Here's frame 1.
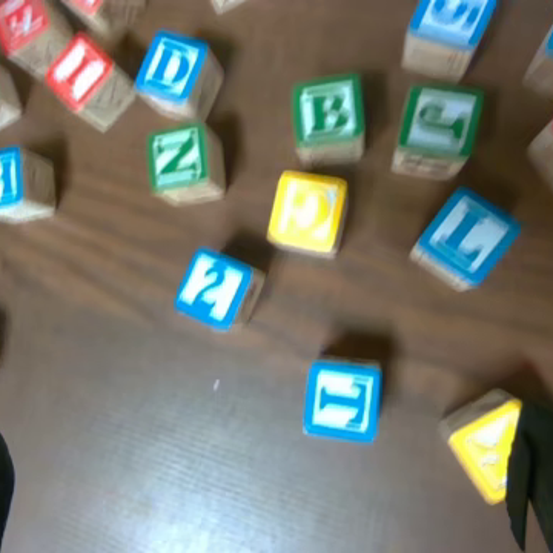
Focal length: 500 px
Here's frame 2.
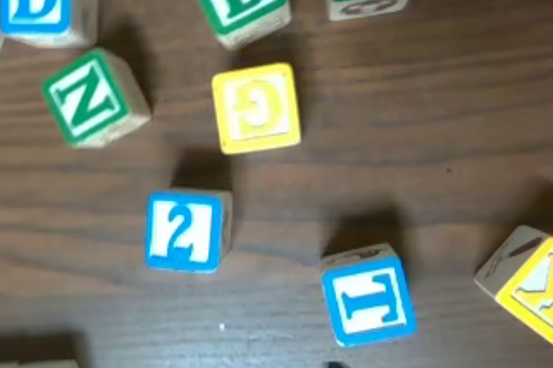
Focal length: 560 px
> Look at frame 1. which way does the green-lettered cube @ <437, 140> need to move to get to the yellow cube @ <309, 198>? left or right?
Left.
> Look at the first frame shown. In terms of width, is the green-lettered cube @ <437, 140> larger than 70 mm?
Nope.
